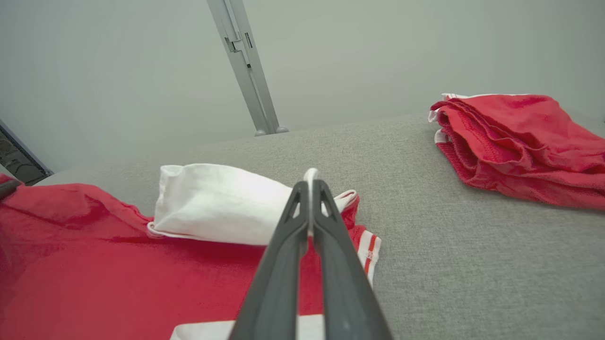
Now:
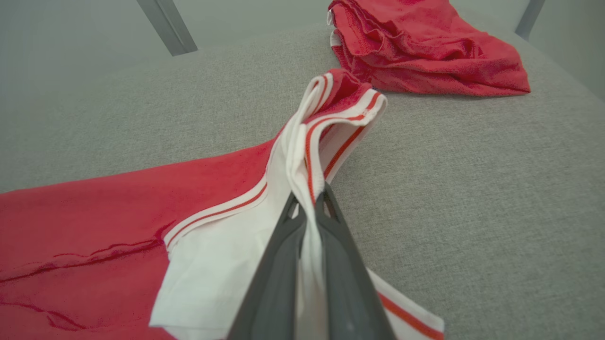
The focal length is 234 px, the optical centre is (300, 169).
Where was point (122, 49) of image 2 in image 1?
[216, 120]
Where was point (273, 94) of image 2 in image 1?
[379, 186]
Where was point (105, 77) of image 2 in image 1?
[210, 147]
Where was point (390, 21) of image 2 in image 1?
[528, 133]
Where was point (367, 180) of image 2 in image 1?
[518, 311]
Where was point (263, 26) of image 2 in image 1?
[340, 111]
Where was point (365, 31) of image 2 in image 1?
[491, 137]
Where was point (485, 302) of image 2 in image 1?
out of view
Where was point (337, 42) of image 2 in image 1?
[442, 139]
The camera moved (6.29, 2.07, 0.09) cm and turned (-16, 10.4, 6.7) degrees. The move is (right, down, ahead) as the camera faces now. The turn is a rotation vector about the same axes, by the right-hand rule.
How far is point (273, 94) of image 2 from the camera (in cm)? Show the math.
Same point in image 1: (379, 186)
Lens distortion: small
Corrected for the turn = (379, 186) rotated by (16, -10.4, -6.7) degrees = (333, 114)
Disparity in x = 333 - 273 = 60 px
Pixels from centre = 333 - 300 = 33 px
Depth = (focal length * move right - pixels from centre * move ahead) / disparity = (234 * 6.29 - 33 * 0.09) / 60 = (1471.86 - 2.97) / 60 = 1468.89 / 60 = 24.5 cm
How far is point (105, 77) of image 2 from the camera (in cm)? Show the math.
Same point in image 1: (210, 147)
Lens distortion: too large to triangulate
Depth by eye ≈ 33.9 cm
